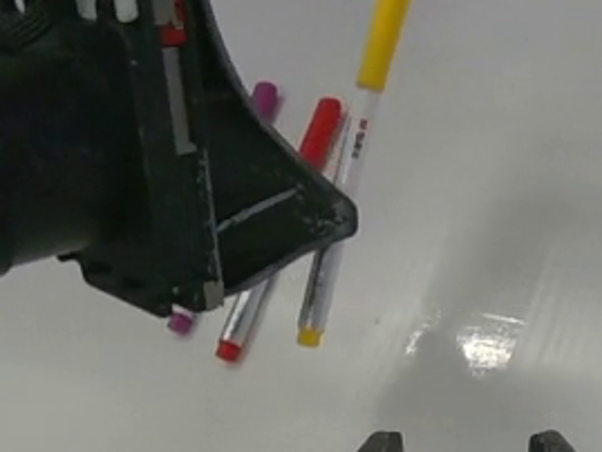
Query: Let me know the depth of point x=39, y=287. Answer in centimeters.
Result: 49.8 centimeters.
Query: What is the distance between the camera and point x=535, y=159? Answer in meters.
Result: 0.395 meters.
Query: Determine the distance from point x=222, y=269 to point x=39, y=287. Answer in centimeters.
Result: 22.8 centimeters.
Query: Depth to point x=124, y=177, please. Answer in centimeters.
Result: 25.8 centimeters.
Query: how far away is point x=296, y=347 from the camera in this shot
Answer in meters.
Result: 0.402 meters.
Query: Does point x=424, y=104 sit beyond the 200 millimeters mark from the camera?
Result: Yes.
